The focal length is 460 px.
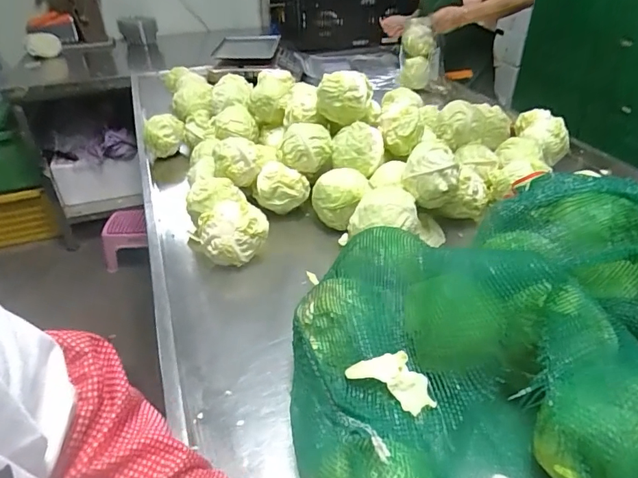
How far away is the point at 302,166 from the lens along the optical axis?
93.4 centimetres

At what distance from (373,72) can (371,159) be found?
2.745 ft

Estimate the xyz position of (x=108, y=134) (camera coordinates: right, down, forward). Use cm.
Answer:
(-88.2, -43.8, 191.8)

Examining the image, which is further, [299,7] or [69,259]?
[69,259]

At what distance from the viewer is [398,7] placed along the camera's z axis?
1.599 meters

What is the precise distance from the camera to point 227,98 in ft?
3.647

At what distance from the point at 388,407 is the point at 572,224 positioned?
15.24 inches

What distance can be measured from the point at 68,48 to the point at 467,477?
2.229 meters

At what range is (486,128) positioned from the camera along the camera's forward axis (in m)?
1.024

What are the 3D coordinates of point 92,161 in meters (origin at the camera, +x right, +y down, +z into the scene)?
(-0.967, -0.331, 1.951)

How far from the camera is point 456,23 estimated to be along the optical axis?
4.012 ft

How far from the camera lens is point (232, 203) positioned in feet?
2.837

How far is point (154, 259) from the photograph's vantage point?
2.599ft

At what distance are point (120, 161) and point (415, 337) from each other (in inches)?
70.28

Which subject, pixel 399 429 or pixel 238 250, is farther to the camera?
pixel 238 250

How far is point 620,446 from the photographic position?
42.2cm

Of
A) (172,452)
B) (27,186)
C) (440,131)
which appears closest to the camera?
(172,452)

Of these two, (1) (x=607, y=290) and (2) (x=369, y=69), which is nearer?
(1) (x=607, y=290)

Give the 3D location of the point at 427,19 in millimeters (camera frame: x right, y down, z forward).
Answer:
(294, -595, 1237)

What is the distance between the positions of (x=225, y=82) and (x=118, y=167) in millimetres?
1044

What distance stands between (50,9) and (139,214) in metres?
1.007

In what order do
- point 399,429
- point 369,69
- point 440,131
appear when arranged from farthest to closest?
point 369,69 → point 440,131 → point 399,429

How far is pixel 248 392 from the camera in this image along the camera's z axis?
24.92 inches
